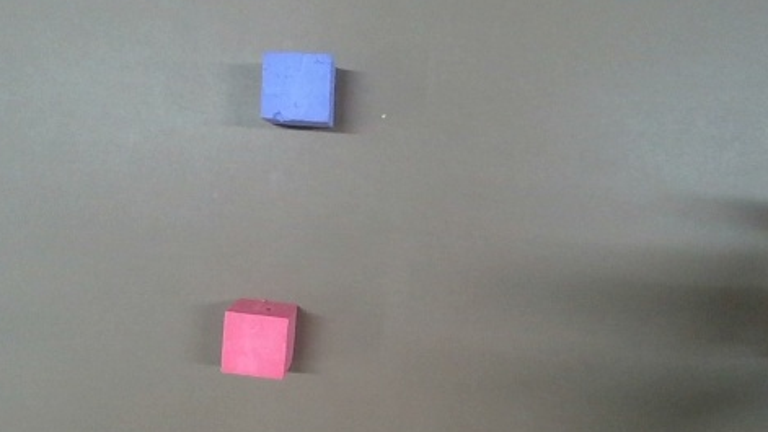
### Tell me how wide the purple-blue cube @ <300, 90> is. A rough figure will do.
about 68 millimeters

### Say the depth of the purple-blue cube @ <300, 90>. A rough figure will do.
about 561 millimeters

### Distance between the red-pink cube @ <261, 341> and the purple-blue cube @ <300, 90> please
A rough figure will do.
about 231 millimeters

